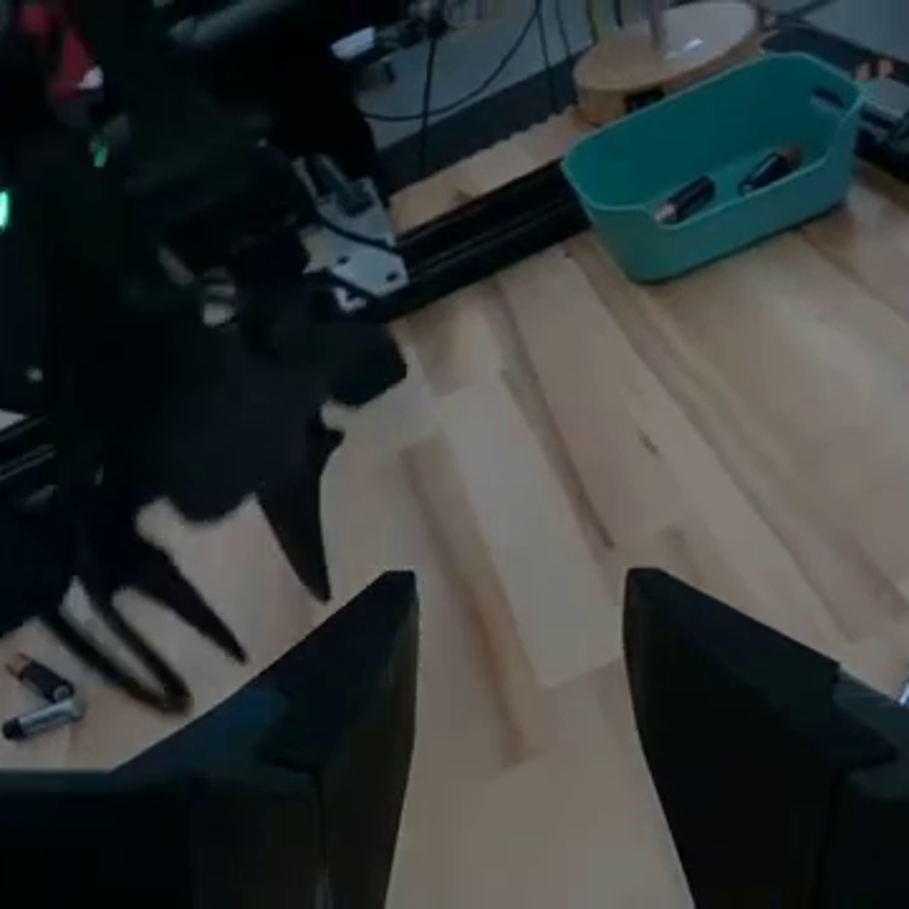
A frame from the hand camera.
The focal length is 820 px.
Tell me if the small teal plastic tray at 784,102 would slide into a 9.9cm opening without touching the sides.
no
